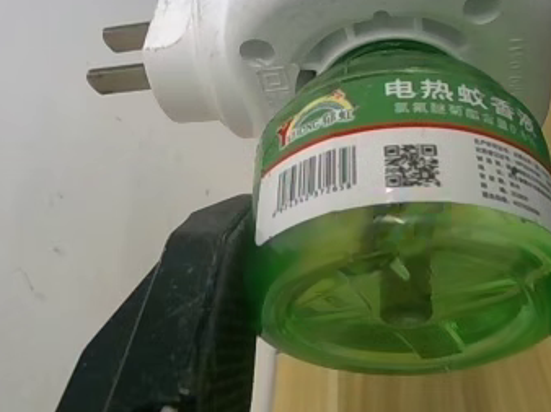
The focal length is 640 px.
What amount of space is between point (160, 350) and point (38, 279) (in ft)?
1.294

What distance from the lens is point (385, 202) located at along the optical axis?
6.6cm

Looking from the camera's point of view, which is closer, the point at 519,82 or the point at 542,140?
the point at 542,140

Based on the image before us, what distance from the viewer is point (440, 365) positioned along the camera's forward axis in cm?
8.8

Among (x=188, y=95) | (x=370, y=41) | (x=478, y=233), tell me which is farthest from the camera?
(x=188, y=95)

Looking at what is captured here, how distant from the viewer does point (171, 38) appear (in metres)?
0.130

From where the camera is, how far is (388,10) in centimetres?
9.3

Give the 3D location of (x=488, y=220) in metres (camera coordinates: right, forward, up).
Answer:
(0.022, 0.066, -0.002)

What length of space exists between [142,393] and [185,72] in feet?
0.258

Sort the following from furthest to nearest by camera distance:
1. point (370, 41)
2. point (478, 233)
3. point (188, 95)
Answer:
point (188, 95) > point (370, 41) > point (478, 233)

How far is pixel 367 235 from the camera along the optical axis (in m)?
0.068

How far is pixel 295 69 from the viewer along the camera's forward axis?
10.5 centimetres

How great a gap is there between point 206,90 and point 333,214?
0.066 metres

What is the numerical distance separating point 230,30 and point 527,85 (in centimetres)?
5.0

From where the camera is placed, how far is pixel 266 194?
3.09 inches

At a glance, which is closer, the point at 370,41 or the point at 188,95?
the point at 370,41

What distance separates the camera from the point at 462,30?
0.095 meters

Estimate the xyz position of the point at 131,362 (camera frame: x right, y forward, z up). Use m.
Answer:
(-0.014, 0.066, -0.015)

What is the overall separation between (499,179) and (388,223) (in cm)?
1.4

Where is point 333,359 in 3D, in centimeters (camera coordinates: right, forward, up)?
(0.8, 8.8, -2.1)

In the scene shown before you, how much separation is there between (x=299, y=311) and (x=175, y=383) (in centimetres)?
2.1

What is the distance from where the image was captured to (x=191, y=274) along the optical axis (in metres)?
0.073
